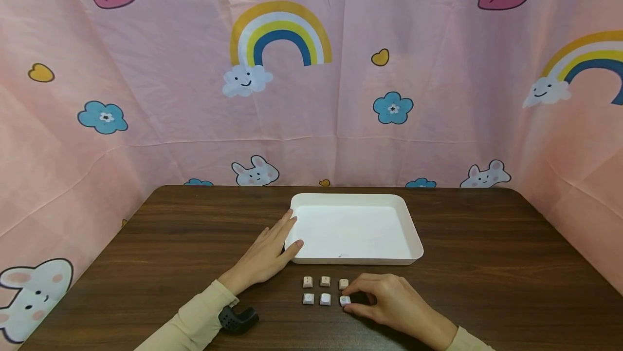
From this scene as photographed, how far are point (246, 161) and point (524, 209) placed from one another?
2.395ft

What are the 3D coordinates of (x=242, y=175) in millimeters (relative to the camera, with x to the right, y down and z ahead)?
(-211, 2, 632)

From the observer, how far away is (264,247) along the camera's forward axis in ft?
1.407

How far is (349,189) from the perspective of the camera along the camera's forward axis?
63.8cm

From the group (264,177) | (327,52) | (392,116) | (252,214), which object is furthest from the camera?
(264,177)

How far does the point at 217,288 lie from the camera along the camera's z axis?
36.4 cm

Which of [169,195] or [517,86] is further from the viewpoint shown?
[169,195]

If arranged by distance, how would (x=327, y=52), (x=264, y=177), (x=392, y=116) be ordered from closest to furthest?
(x=327, y=52)
(x=392, y=116)
(x=264, y=177)

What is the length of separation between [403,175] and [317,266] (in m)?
0.357

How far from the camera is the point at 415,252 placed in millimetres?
458

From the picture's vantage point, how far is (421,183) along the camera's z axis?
65.1 centimetres

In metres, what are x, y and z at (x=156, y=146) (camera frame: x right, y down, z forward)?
(-0.406, -0.076, 0.580)

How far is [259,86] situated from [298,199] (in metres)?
0.283

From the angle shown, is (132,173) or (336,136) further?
(132,173)

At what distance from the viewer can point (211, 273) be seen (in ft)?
1.466

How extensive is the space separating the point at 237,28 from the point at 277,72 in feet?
0.323

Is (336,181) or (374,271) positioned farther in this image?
(336,181)

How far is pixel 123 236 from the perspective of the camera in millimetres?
521

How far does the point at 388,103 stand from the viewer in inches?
19.86

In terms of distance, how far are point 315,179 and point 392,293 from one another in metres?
0.372

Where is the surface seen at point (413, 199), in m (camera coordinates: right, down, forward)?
(0.240, 0.072, 0.606)

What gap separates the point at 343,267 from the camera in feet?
1.465

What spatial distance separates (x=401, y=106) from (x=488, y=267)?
0.403 meters
